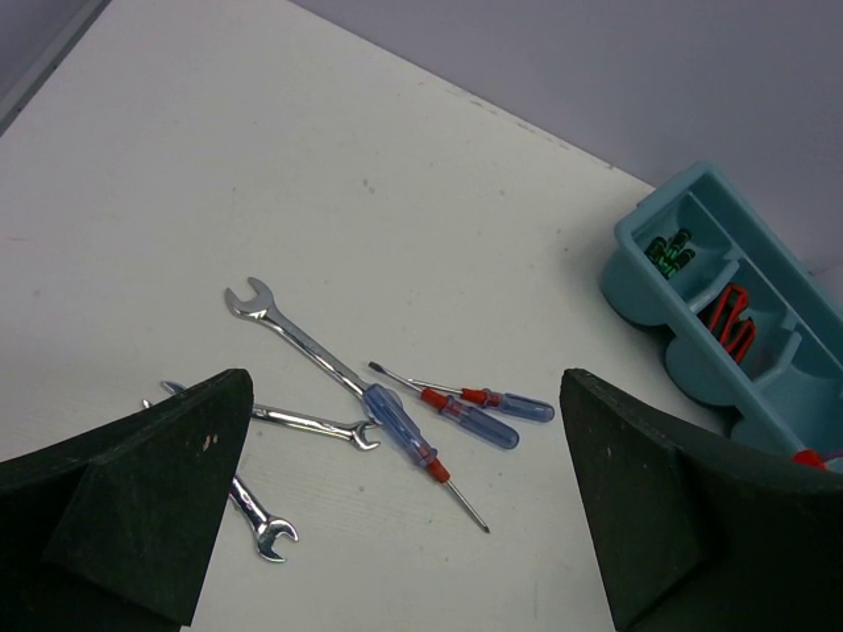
how far forward along the gripper's axis is the wrench near x=352, y=433 relative to the finger tips
[meters]
Answer: 0.116 metres
left or right of the gripper, the wrench near x=352, y=433?
Answer: Left
